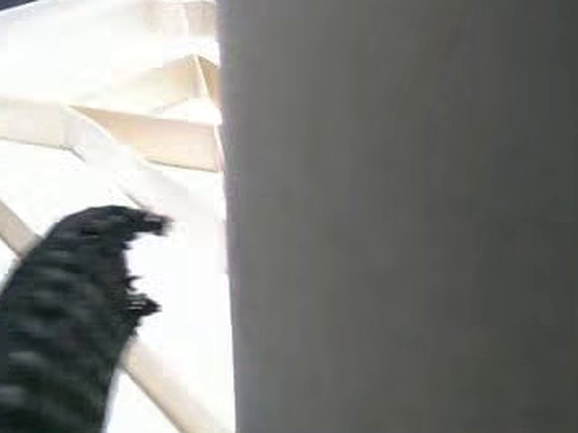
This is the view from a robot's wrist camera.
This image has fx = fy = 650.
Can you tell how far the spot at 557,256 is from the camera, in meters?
0.053 meters.
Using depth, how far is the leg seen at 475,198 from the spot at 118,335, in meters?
0.051 meters.
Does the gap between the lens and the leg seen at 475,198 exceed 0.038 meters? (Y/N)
Y.
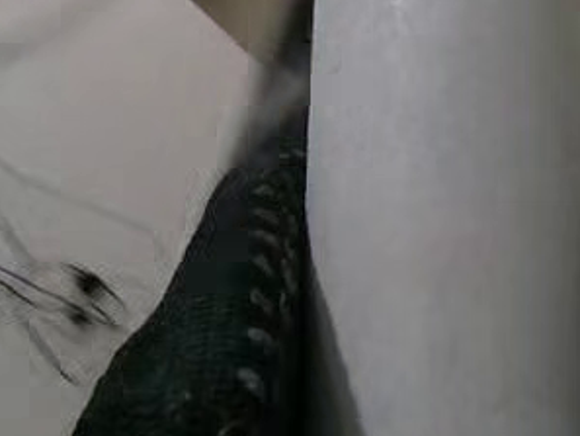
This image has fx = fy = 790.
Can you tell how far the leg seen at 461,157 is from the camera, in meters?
0.074 meters.
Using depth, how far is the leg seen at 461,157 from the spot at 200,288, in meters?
0.027 meters.
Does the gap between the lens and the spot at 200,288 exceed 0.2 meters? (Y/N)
N.
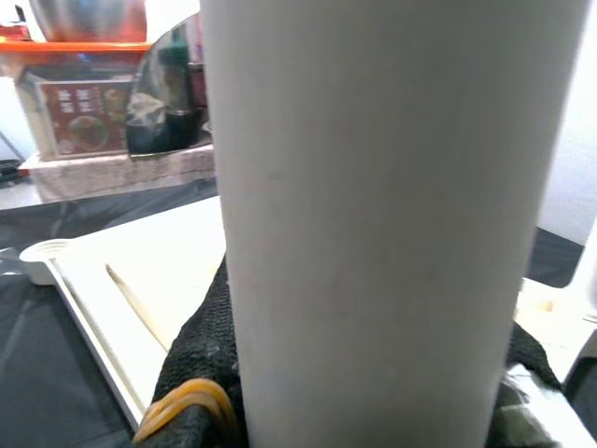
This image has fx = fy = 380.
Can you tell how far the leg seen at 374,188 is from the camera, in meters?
0.047 meters.
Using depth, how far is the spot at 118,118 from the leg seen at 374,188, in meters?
1.109 meters.
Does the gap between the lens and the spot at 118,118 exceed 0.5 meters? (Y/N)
Y.
